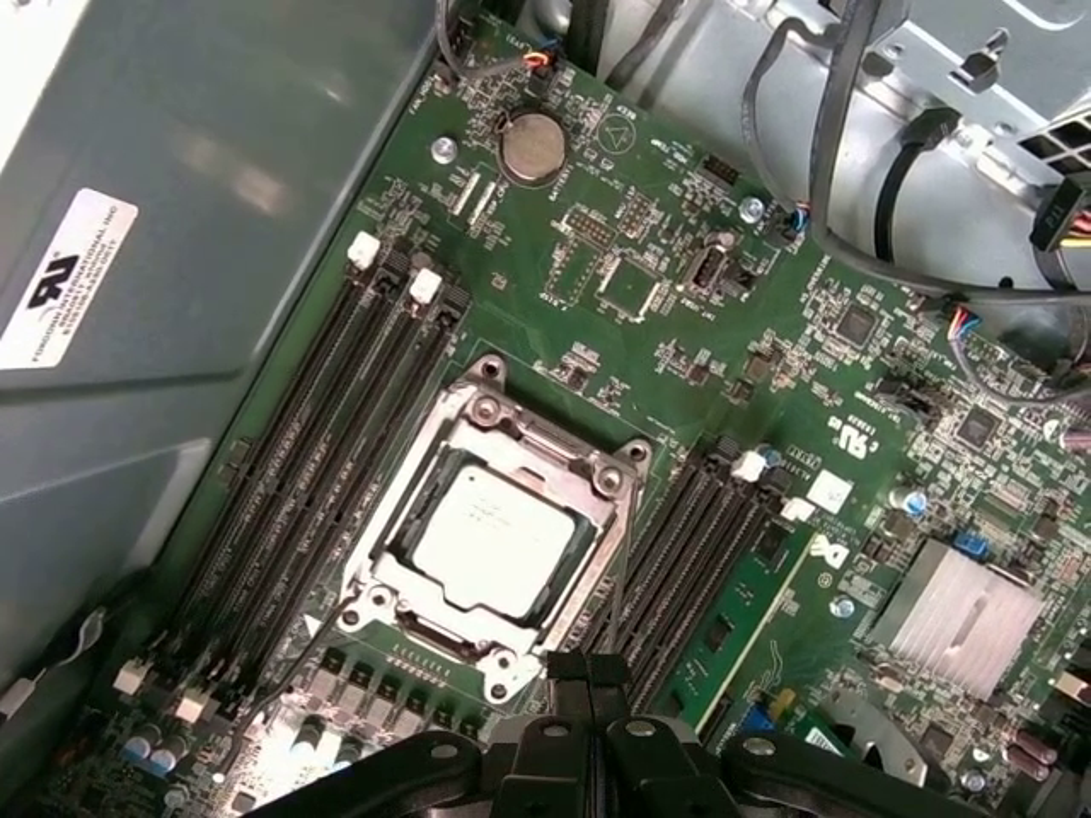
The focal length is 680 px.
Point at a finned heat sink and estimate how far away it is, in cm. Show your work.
Location: (955, 622)
Edges: (899, 588), (1016, 652)
Size in the image = √((1016 - 899)² + (652 - 588)²) = 133 px
Actual size ≈ 4.7 cm
Distance = focal length · actual size / size in the image = 680 · 4.7 / 133 = 24.0 cm
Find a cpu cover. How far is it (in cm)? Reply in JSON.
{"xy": [606, 513], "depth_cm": 22.0}
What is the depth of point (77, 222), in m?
0.097
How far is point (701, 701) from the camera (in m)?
0.233
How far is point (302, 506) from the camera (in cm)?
21.6
